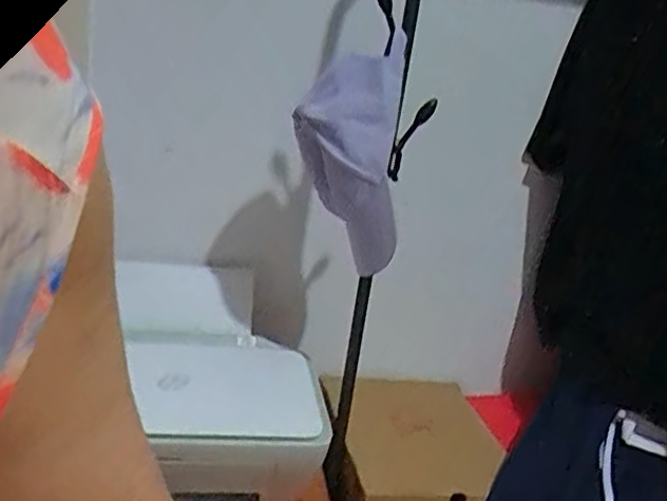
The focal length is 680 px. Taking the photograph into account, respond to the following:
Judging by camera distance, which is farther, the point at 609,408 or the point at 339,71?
the point at 609,408

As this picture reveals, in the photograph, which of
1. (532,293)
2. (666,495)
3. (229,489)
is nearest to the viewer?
(229,489)

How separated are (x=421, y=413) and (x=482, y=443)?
0.12 metres

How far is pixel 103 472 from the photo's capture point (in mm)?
379

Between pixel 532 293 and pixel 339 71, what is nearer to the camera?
pixel 339 71

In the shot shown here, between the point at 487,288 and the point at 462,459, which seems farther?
the point at 487,288

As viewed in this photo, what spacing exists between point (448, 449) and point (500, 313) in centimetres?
28.8

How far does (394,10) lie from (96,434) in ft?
2.21

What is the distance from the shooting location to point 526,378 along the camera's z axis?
3.964ft

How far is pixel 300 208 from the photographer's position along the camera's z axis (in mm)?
1108

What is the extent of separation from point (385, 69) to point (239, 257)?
40.7 cm

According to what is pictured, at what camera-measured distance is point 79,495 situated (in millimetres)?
381

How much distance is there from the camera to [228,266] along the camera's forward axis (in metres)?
1.12

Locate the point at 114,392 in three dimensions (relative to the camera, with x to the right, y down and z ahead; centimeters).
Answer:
(-11.8, 7.7, 36.8)

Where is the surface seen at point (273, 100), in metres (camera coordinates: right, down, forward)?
(-0.092, -0.231, 1.052)

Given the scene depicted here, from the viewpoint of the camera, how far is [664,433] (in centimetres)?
100.9

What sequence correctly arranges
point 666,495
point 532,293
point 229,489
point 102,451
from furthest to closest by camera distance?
point 532,293 > point 666,495 > point 229,489 > point 102,451

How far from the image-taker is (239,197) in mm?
1122

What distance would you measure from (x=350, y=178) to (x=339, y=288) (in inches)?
10.28

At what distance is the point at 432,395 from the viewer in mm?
1167

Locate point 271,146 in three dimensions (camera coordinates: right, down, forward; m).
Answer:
(-0.099, -0.166, 1.089)

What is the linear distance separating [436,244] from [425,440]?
402 mm

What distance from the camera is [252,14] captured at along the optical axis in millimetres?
1026
